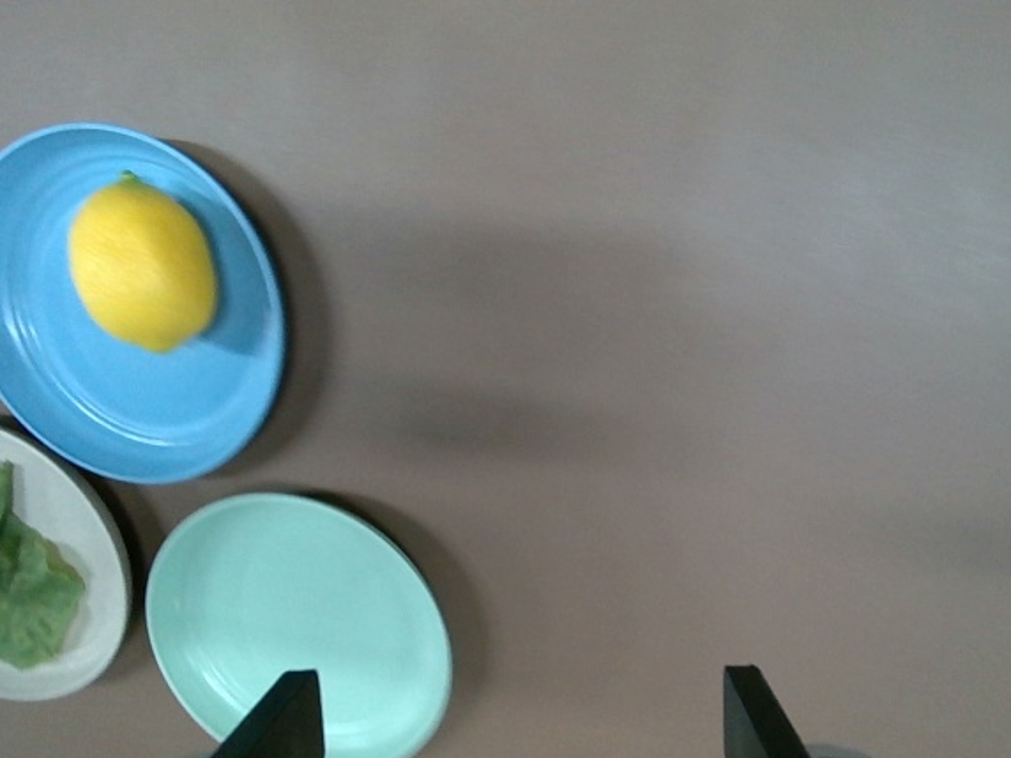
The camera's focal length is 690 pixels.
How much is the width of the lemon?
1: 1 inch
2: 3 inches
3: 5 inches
2: 3 inches
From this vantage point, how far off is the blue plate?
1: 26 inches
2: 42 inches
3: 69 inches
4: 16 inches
4: 16 inches
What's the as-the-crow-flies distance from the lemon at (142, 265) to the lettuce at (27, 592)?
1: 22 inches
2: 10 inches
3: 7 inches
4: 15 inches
2: 10 inches
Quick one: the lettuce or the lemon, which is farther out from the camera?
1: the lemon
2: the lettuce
2: the lettuce
